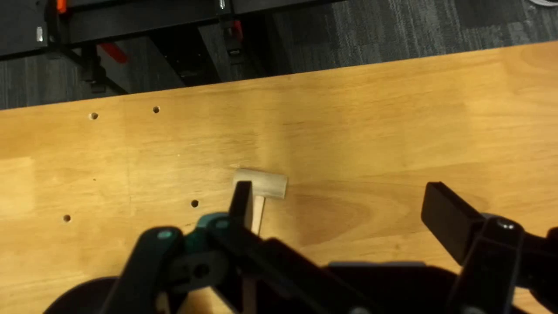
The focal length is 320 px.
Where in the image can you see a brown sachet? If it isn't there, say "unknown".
unknown

